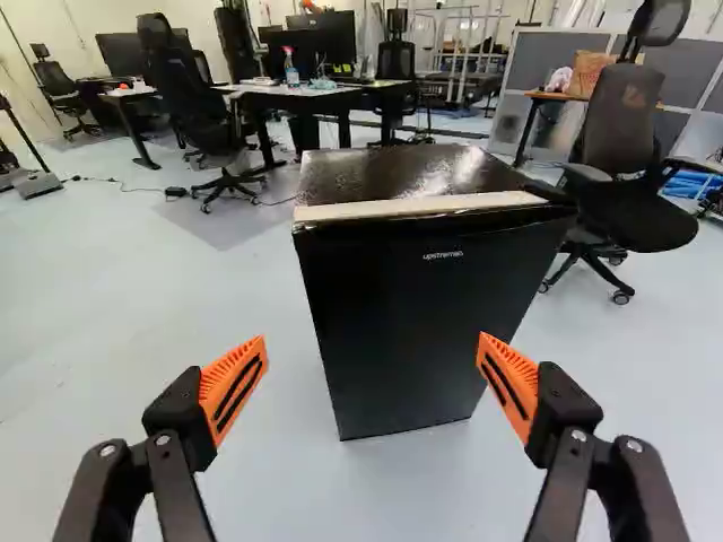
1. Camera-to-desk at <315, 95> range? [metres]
1.55 meters
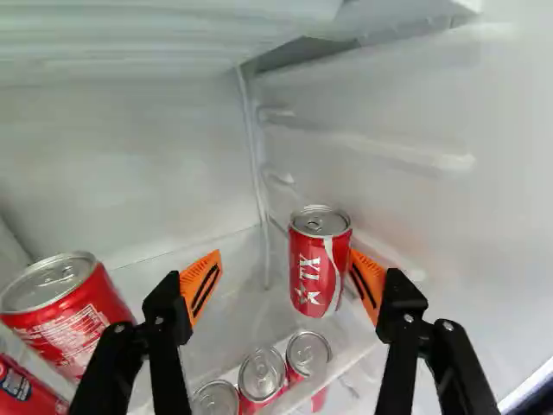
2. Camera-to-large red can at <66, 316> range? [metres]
0.12 meters
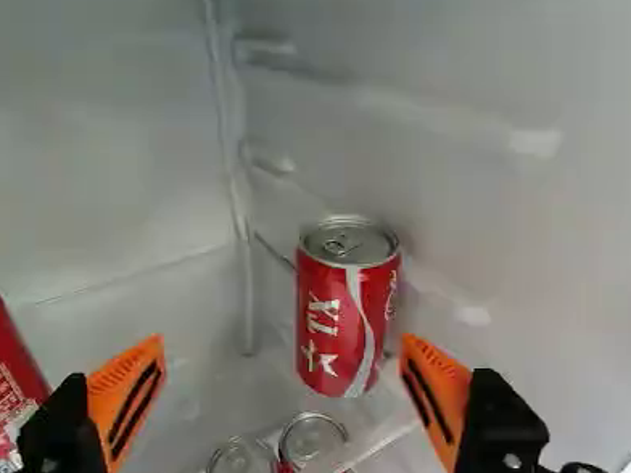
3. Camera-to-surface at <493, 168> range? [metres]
0.17 meters
